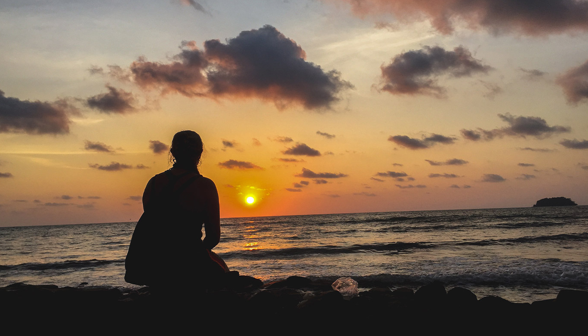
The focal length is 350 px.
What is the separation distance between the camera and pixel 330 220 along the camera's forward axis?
60078mm

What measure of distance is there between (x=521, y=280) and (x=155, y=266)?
10.6m

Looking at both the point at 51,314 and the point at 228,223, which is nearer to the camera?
the point at 51,314

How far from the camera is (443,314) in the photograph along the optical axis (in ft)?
16.2

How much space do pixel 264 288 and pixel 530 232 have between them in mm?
27679

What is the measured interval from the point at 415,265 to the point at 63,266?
16.5 meters

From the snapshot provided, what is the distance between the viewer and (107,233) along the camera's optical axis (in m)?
46.3

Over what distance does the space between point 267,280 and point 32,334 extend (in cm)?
707

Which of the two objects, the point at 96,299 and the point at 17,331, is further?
the point at 96,299

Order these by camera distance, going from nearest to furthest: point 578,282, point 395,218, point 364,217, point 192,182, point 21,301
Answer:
point 192,182, point 21,301, point 578,282, point 395,218, point 364,217

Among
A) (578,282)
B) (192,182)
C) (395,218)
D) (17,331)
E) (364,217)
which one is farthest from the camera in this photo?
(364,217)

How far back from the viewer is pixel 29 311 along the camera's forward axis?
5846 millimetres

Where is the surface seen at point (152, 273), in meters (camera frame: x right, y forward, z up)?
(-0.98, 2.41, -0.73)

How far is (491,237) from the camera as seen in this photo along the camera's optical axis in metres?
24.0

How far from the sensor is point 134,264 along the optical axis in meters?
2.39

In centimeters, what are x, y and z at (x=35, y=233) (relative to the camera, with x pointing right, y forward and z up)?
(-4203, 5700, -1064)

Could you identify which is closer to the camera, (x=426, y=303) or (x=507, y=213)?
(x=426, y=303)

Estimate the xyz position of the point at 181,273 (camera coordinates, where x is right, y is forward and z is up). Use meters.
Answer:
(-0.79, 2.46, -0.74)

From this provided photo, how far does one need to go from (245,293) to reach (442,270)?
7.70 m

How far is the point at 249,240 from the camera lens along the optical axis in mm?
28341

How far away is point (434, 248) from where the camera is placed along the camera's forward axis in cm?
1878

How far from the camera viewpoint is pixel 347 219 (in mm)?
63318

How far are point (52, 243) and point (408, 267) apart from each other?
33456mm
